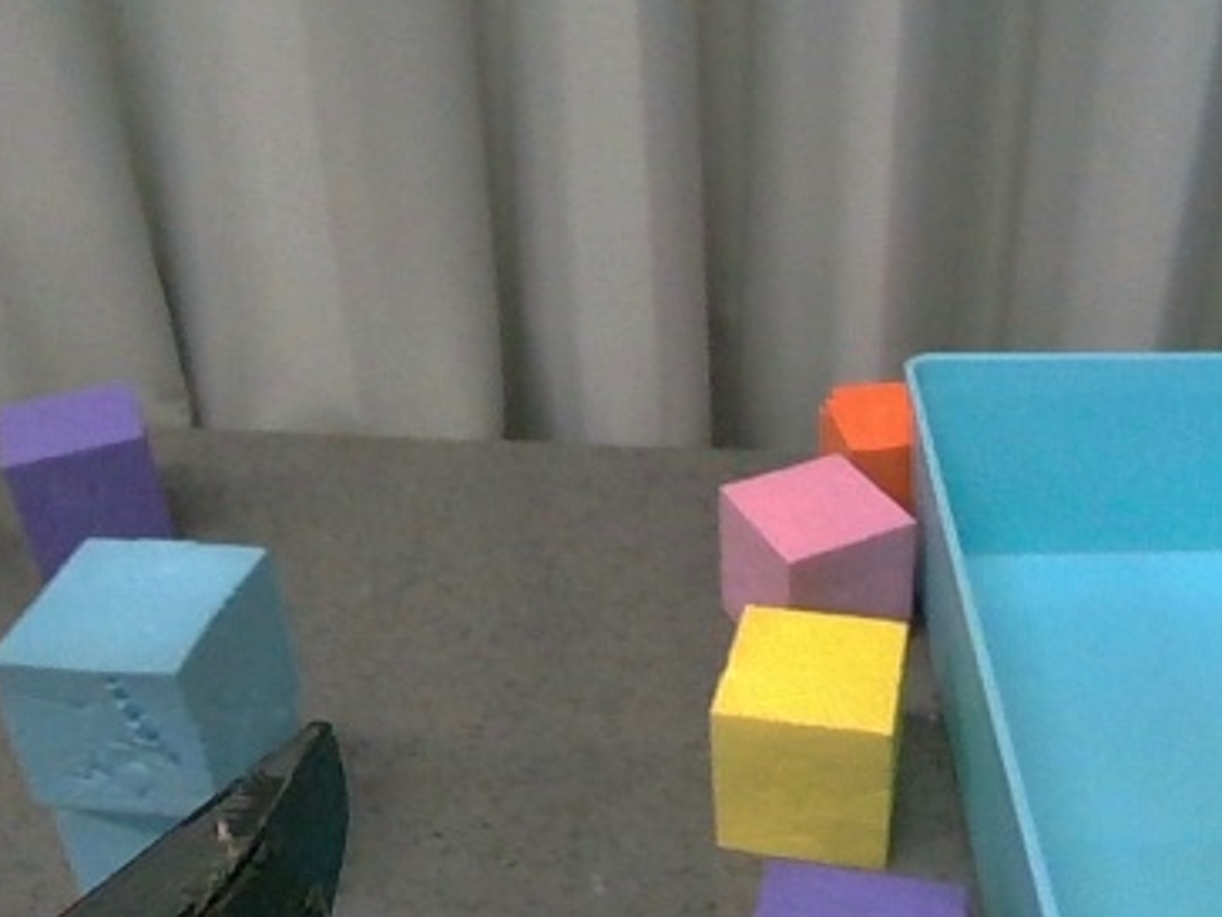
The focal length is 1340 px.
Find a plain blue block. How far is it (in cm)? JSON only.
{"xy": [146, 680], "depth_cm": 37.0}
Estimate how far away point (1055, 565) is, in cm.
61.0
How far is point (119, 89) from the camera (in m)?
0.641
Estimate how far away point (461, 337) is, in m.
0.688
